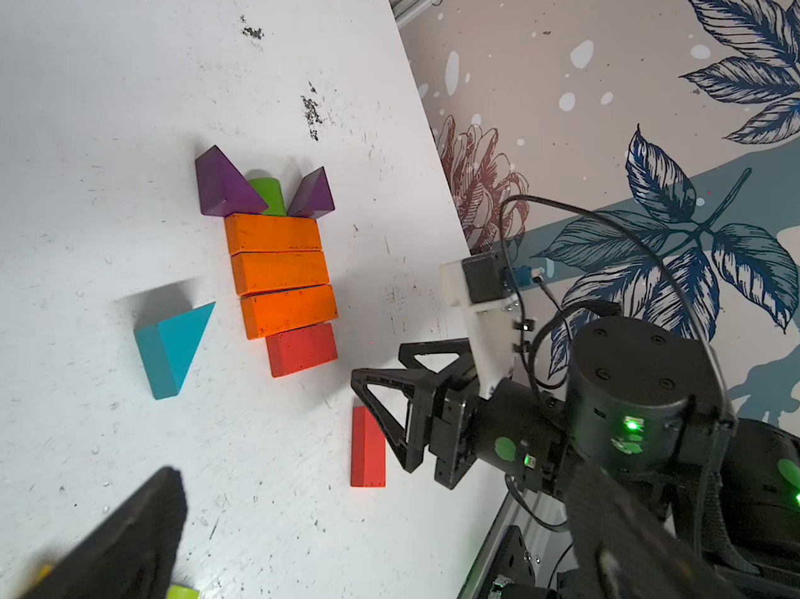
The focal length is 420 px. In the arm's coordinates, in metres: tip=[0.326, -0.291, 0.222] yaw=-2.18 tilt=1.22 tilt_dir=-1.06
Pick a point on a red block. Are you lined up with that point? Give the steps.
Red block: pixel (300, 350)
Going straight down, the gripper lands at: (52, 499)
Gap right in the picture: about 0.134 m
Gap up in the picture: about 0.100 m
Picture right, in the arm's axes = (cos(yaw), sin(yaw)) = (cos(-2.18), sin(-2.18)) = (-0.572, -0.820)
Picture up, in the arm's axes = (-sin(yaw), cos(yaw)) = (0.820, -0.572)
Move = gap right * picture right + gap up * picture up = 0.134 * (-0.572, -0.820) + 0.100 * (0.820, -0.572) = (0.005, -0.167) m
Target = tip + move = (0.326, -0.291) + (0.005, -0.167) = (0.331, -0.458) m
Distance to move = sqrt(0.005^2 + (-0.167)^2) = 0.167 m
Lined up (within 0.02 m)? 0.167 >= 0.02, so no
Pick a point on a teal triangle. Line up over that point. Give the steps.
Teal triangle: pixel (170, 341)
Going straight down, the gripper lands at: (52, 499)
Gap right in the picture: about 0.024 m
Gap up in the picture: about 0.074 m
Picture right, in the arm's axes = (cos(yaw), sin(yaw)) = (cos(-2.18), sin(-2.18)) = (-0.572, -0.820)
Picture up, in the arm's axes = (-sin(yaw), cos(yaw)) = (0.820, -0.572)
Move = gap right * picture right + gap up * picture up = 0.024 * (-0.572, -0.820) + 0.074 * (0.820, -0.572) = (0.047, -0.062) m
Target = tip + move = (0.326, -0.291) + (0.047, -0.062) = (0.373, -0.353) m
Distance to move = sqrt(0.047^2 + (-0.062)^2) = 0.078 m
Already lined up (within 0.02 m)? 0.078 >= 0.02, so no
